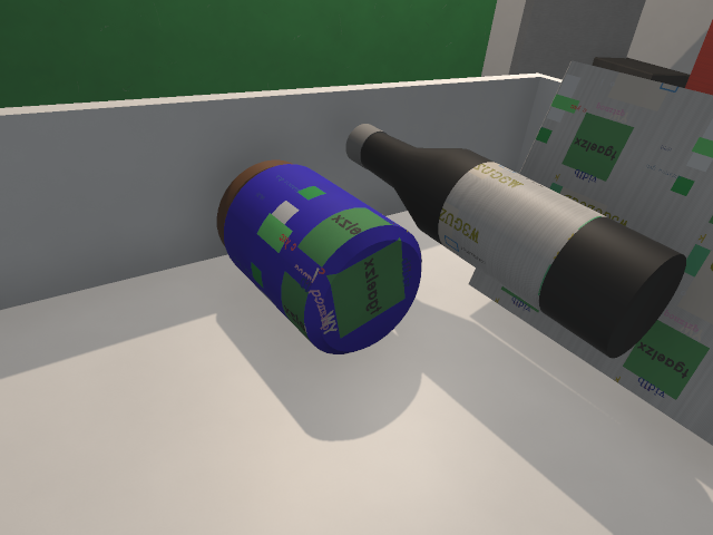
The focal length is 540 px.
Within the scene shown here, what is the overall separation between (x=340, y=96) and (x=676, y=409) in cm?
29.8

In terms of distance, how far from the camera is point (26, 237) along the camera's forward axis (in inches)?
12.52

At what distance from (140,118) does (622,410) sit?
0.33m

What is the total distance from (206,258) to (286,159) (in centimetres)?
9.5

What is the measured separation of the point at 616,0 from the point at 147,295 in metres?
2.03

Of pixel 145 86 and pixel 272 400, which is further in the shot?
pixel 145 86

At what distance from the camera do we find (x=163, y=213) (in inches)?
14.31

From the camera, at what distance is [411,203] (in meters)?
0.34

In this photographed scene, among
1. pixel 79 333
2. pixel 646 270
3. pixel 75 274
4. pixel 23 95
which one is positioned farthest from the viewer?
pixel 23 95

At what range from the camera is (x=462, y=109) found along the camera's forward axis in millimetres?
494

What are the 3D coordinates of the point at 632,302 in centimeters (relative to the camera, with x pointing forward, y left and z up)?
(24.3, -12.4, -1.6)

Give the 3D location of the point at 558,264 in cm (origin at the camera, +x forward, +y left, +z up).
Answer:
(26.4, -9.9, 0.1)

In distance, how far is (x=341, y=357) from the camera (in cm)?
32.3

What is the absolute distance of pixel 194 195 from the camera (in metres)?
0.37

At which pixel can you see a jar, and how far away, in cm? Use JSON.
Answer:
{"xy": [320, 254], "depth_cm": 28.1}

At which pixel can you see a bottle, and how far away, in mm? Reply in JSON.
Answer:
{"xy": [530, 239], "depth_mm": 275}

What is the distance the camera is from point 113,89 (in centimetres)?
77.3

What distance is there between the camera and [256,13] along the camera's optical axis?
0.79m

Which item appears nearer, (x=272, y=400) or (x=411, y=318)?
(x=272, y=400)
